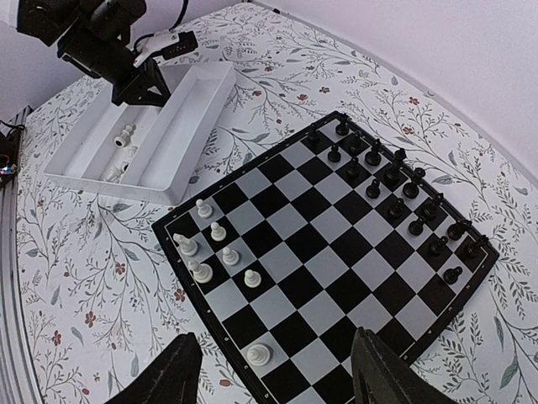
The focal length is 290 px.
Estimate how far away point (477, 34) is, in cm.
29.0
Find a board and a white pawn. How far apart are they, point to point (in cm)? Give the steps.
Board: pixel (342, 267), depth ~ 26.0 cm
White pawn: pixel (203, 273), depth ~ 26.2 cm
Difference across the image ~ 13.2 cm
Depth difference = 26.2 - 26.0 = 0.2 cm
Total distance = sqrt(difference across the image**2 + depth difference**2) = sqrt(13.2**2 + 0.2**2) = 13.2 cm
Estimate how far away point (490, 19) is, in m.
0.258
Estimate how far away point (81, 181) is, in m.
0.343
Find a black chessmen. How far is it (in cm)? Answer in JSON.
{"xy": [412, 187], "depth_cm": 28.5}
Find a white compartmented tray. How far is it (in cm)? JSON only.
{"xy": [171, 135], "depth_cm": 40.8}
